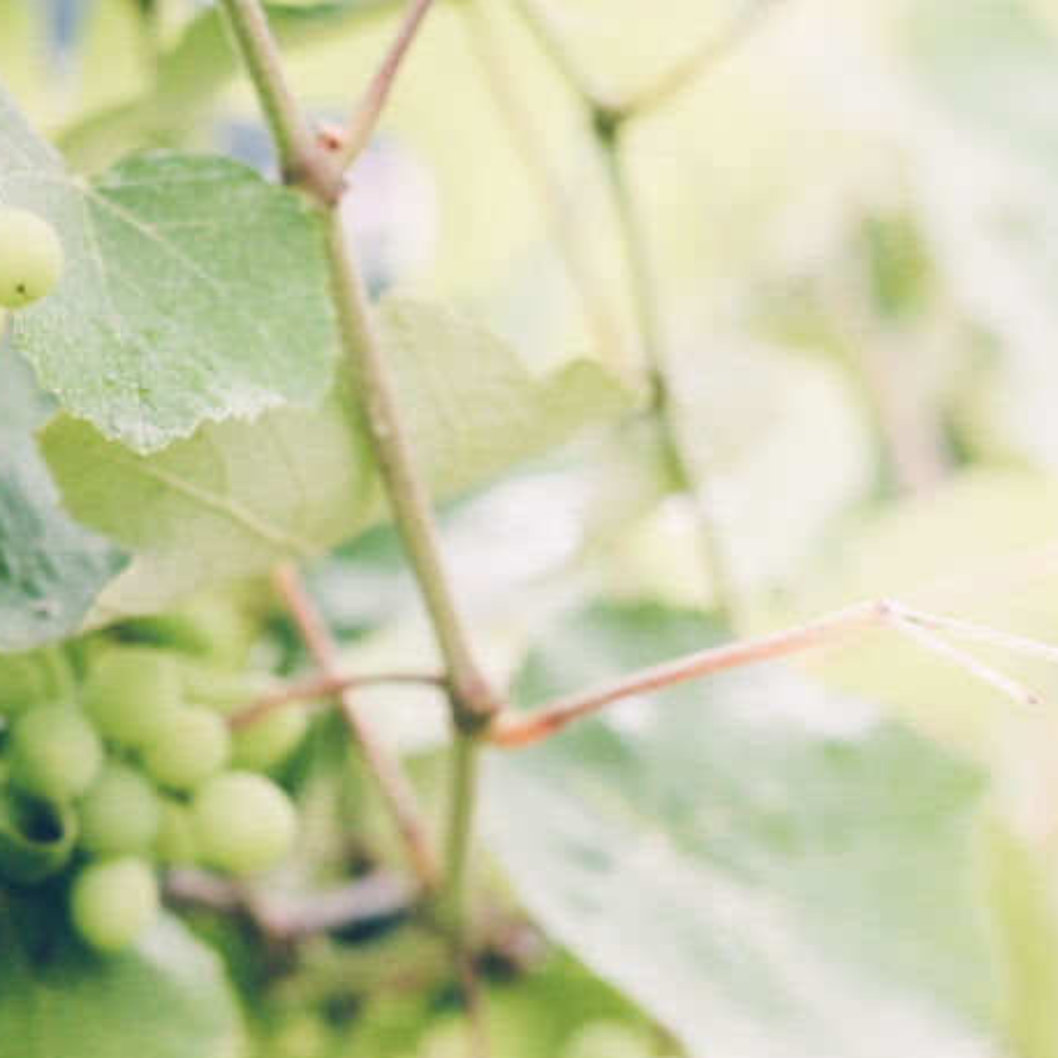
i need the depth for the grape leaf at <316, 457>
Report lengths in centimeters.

Depth: 32.6 centimeters.

